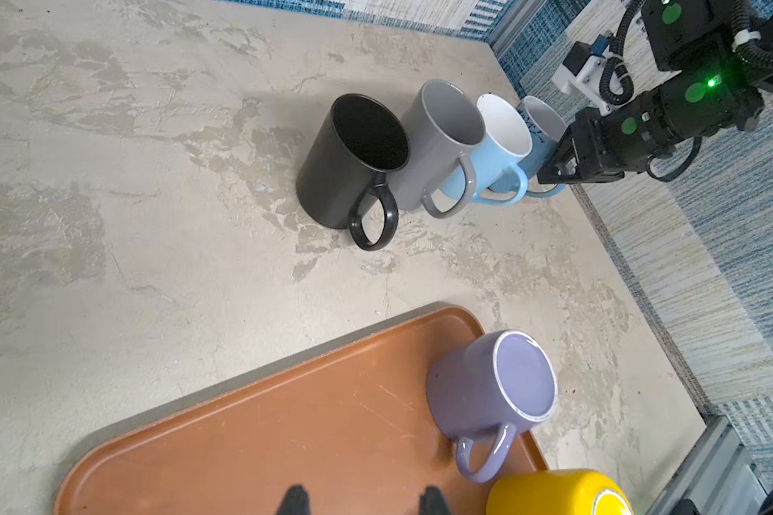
Tell me if the fingertips are on the left or right side of the brown tray at (167,500) as seen in the image.
Answer: right
With the black mug at (338,199) as the goal, is the required motion of the brown tray at (167,500) to the left or to the right in the image?
Answer: right
From the camera's point of view, does the brown tray at (167,500) need to move closer or farther to get to the grey mug at (448,148)?
Answer: farther
If the goal is to move the gripper away from the purple mug at (493,381), is the correct sideways direction left or right?
Answer: left
Up or down in the image: which way must the brown tray at (167,500) move to reach the black mug at (338,199)?
Answer: up
what side of the gripper is the grey mug at (448,148) on, horizontally speaking, in this image?
Answer: right
To head to the purple mug at (493,381), should the grey mug at (448,148) move down or up in the image?
Answer: down
